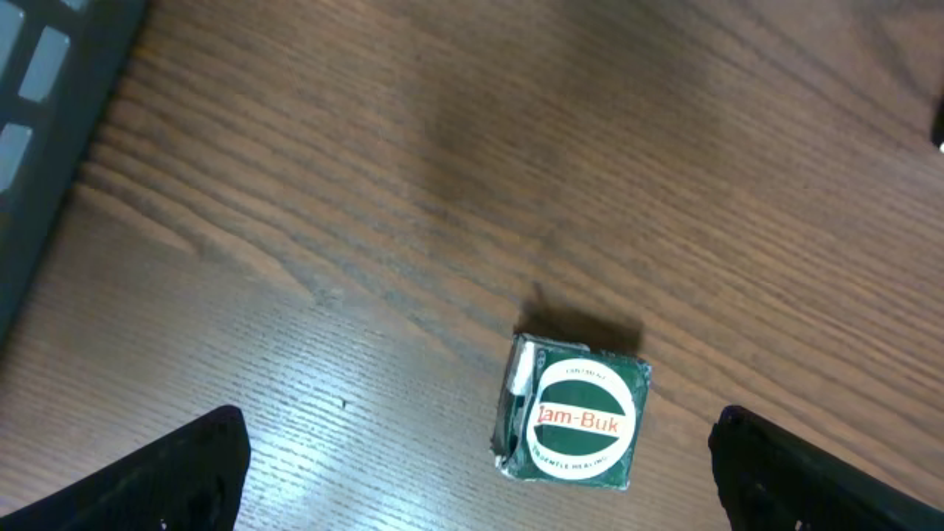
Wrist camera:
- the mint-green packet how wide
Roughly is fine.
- 6 centimetres, roughly.
